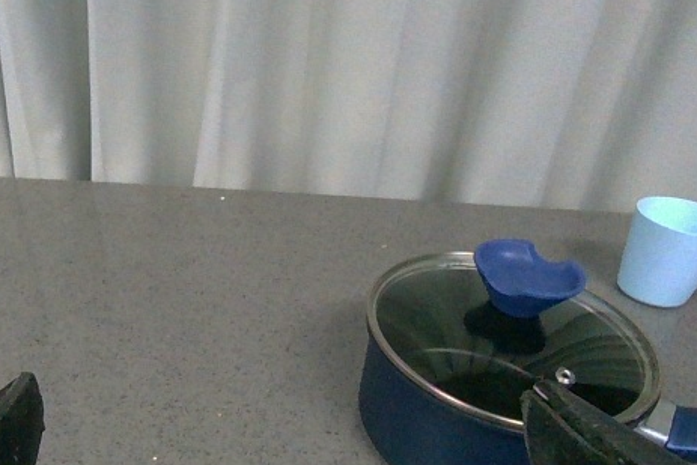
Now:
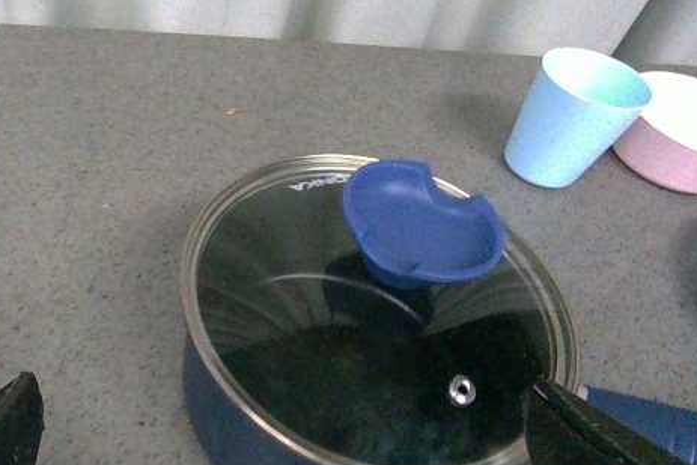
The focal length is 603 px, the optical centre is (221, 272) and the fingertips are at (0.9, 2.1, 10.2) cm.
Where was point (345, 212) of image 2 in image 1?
[475, 275]
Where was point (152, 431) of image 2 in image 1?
[337, 437]
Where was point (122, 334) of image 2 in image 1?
[312, 378]
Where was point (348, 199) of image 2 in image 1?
[476, 260]
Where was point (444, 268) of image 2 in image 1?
[543, 294]
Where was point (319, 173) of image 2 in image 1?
[457, 262]
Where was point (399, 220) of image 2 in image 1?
[511, 271]
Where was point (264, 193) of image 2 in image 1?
[417, 273]
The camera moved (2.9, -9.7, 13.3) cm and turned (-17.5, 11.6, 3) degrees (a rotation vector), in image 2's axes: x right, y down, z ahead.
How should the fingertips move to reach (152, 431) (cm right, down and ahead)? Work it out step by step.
In image 1: (337, 437)
Lens distortion: small
Corrected for the turn = (337, 437) rotated by (17.5, -11.6, -3) degrees = (214, 244)
Disparity in y = 244 − 431 = -187 px
Pixels from centre = 244 − 272 = -28 px
Depth = (focal length × move down − pixels from centre × move ahead) / disparity = (603 × (-9.7) − (-28) × 13.3) / (-187) = (-5849.1 − (-372.4)) / (-187) = -5476.7 / (-187) = 29.3 cm
Right of the camera = (x − centre x) × depth / focal length = (152 − 221) × 29.3 / 603 = -3.4 cm
Down from the camera = (y − centre y) × depth / focal length = (431 − 272) × 29.3 / 603 = 7.7 cm
Offset = (right, down, depth) − fingertips = (-3.4, 7.7, 29.3) − (0.9, 2.1, 10.2) = (-4.3, 5.6, 19.1) cm
Between the fingers? no
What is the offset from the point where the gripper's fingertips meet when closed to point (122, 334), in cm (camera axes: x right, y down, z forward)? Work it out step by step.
In image 1: (312, 378)
Lens distortion: small
Corrected for the turn = (312, 378) rotated by (17.5, -11.6, -3) degrees = (189, 190)
Disparity in y = 190 − 334 = -144 px
Pixels from centre = 190 − 272 = -82 px
Depth = (focal length × move down − pixels from centre × move ahead) / disparity = (603 × (-9.7) − (-82) × 13.3) / (-144) = (-5849.1 − (-1090.6)) / (-144) = -4758.5 / (-144) = 33.0 cm
Right of the camera = (x − centre x) × depth / focal length = (122 − 221) × 33.0 / 603 = -5.4 cm
Down from the camera = (y − centre y) × depth / focal length = (334 − 272) × 33.0 / 603 = 3.4 cm
Offset = (right, down, depth) − fingertips = (-5.4, 3.4, 33.0) − (0.9, 2.1, 10.2) = (-6.3, 1.3, 22.8) cm
Between the fingers? no
